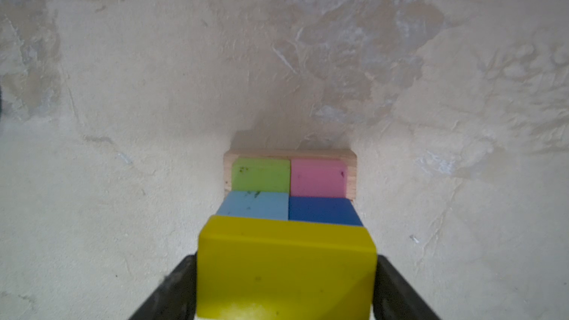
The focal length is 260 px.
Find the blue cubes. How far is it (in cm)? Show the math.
Pixel: (254, 206)
Opposite edges: (222, 203), (288, 206)
Span in pixels = sqrt((288 - 222)**2 + (206 - 203)**2) = 66 px
Real span ~ 3.0 cm
Distance from the camera = focal length * real span / span in pixels = 260 * 3.0 / 66 = 11.8 cm
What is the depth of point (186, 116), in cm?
15.6
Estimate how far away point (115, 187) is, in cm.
16.2
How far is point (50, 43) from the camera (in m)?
0.152
